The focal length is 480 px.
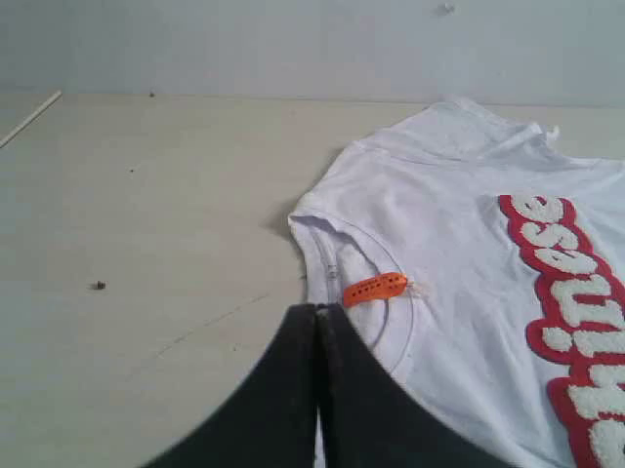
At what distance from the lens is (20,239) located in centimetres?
41.9

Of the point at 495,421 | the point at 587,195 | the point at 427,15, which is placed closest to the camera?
the point at 495,421

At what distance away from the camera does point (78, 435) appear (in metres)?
0.277

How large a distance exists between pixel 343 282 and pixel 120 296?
0.169 m

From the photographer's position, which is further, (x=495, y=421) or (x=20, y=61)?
(x=20, y=61)

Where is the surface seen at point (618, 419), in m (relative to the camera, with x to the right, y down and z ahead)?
(0.181, 0.122, 0.284)

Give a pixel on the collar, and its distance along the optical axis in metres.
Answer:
(327,255), 0.400 metres

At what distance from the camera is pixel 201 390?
30.1 cm

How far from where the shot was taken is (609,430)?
0.278 metres

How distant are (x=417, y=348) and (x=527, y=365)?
72 mm

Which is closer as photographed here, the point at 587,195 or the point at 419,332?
the point at 419,332

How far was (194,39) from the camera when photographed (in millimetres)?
638

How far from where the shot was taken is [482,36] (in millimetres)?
628

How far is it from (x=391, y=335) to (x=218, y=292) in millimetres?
134

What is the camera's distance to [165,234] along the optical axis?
427 millimetres

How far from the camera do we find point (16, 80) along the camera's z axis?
0.681 metres

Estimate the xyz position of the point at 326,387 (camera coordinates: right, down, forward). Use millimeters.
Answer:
(3, 32, 87)

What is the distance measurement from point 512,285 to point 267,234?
0.207m
